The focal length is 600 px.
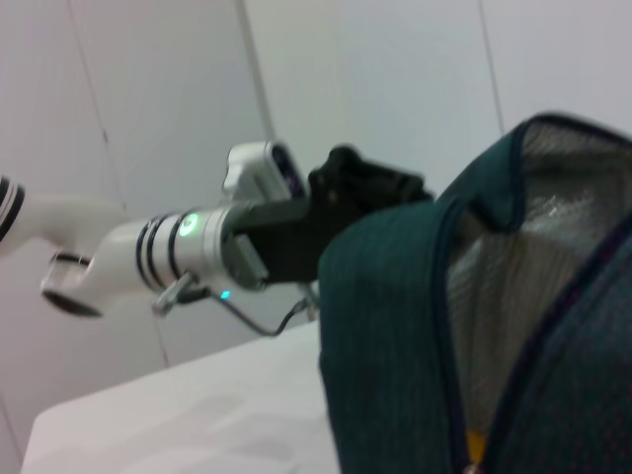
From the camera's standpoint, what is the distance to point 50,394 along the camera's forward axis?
4.239ft

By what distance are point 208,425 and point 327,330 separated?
1.102ft

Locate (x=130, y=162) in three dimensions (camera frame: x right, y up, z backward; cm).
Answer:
(-40.3, 16.1, -126.3)

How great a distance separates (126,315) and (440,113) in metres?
0.859

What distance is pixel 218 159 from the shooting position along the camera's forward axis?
4.276 feet

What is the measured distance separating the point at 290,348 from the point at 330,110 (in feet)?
1.559

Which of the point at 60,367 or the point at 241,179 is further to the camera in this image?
the point at 60,367

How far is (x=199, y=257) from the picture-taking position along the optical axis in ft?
1.161

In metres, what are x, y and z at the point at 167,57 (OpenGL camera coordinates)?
(-0.324, 0.378, -1.255)

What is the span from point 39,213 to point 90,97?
0.891 m

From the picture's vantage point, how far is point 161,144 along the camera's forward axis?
4.175ft

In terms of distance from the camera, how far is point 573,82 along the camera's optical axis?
564mm

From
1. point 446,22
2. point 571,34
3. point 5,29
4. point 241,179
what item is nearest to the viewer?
point 241,179

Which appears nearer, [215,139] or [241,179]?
[241,179]

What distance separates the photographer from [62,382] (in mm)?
1294

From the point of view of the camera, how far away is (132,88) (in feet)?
4.089

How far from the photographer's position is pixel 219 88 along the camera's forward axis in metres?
1.287
